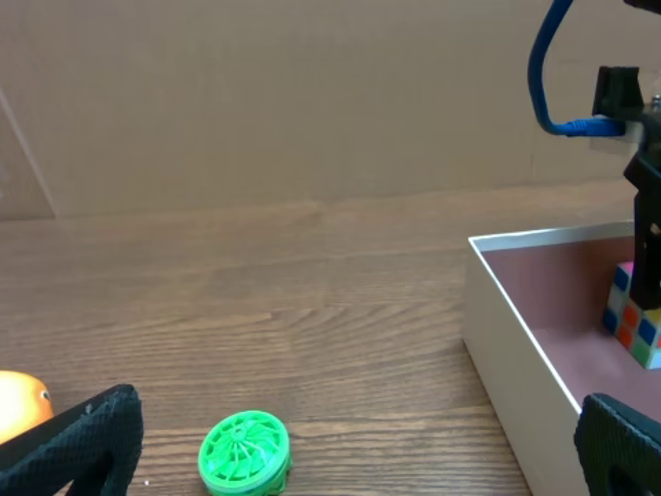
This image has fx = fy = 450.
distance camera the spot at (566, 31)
~19.5 inches
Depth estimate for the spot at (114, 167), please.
~23.4 inches
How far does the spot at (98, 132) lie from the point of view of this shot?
~22.5 inches
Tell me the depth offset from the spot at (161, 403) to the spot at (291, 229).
~8.4 inches
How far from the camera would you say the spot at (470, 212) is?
~21.0 inches
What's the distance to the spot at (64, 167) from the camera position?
~23.4 inches
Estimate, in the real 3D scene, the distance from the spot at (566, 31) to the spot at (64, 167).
~25.1 inches
